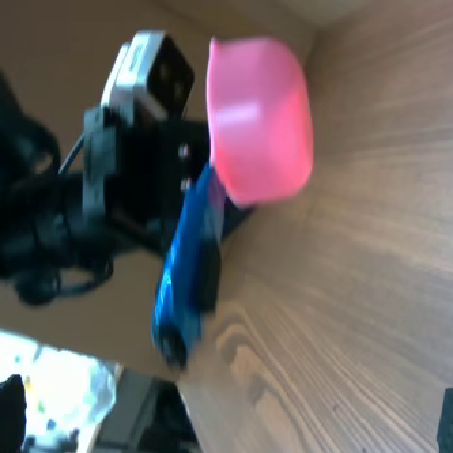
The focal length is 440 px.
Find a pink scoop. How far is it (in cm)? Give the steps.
Location: (255, 90)
Edge pixels: (253, 38), (266, 200)
Span in pixels = √((266 - 253)² + (200 - 38)²) = 163 px
True span ≈ 6.9 cm
Depth = focal length × true span / span in pixels = 440 × 6.9 / 163 = 18.6 cm
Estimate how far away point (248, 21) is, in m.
0.823
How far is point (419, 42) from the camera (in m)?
0.557
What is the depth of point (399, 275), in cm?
45.8
